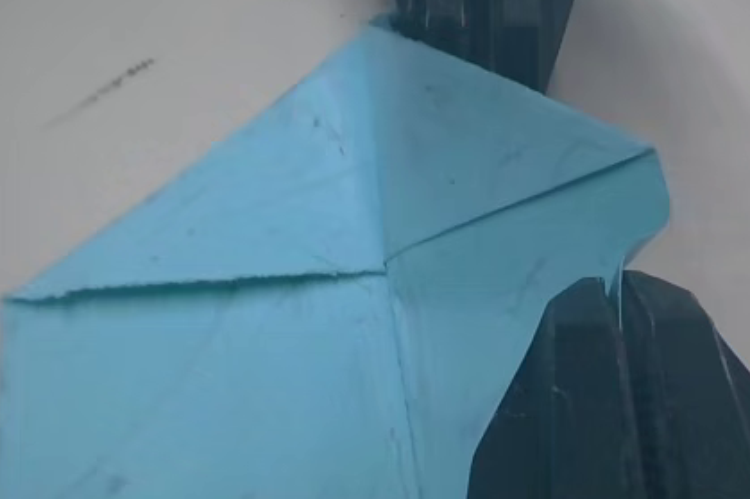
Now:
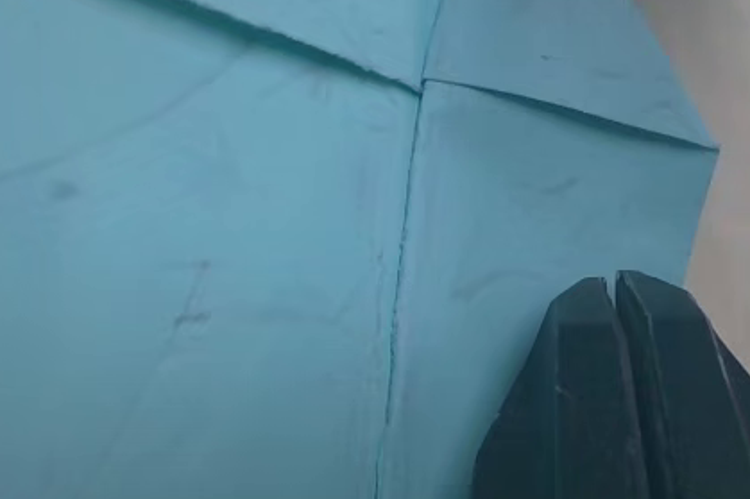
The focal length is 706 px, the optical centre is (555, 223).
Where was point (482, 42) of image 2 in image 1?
[432, 201]
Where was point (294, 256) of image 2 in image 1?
[310, 469]
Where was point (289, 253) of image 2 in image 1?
[304, 468]
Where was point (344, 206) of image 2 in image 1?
[344, 406]
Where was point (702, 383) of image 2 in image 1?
on the gripper
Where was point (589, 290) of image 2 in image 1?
on the gripper
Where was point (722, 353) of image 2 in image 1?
on the gripper
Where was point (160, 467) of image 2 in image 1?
out of view
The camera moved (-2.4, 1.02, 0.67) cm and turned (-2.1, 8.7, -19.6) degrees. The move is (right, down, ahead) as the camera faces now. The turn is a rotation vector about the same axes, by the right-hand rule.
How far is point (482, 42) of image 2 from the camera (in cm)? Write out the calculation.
Same point in image 1: (432, 201)
Lens distortion: small
Corrected for the turn = (432, 201) rotated by (2.1, -8.7, 19.6) degrees = (339, 114)
Parallax in x = 339 - 482 = -143 px
Pixels from centre = 339 - 555 = -216 px
Depth = (focal length * move right - pixels from centre * move ahead) / parallax = (706 * (-2.4) - (-216) * 0.67) / (-143) = (-1694.4 - (-144.72)) / (-143) = -1549.68 / (-143) = 10.8 cm
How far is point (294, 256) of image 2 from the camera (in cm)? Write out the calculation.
Same point in image 1: (310, 469)
Lens distortion: small
Corrected for the turn = (310, 469) rotated by (2.1, -8.7, 19.6) degrees = (117, 337)
Parallax in x = 117 - 294 = -177 px
Pixels from centre = 117 - 555 = -438 px
Depth = (focal length * move right - pixels from centre * move ahead) / parallax = (706 * (-2.4) - (-438) * 0.67) / (-177) = (-1694.4 - (-293.46)) / (-177) = -1400.94 / (-177) = 7.9 cm
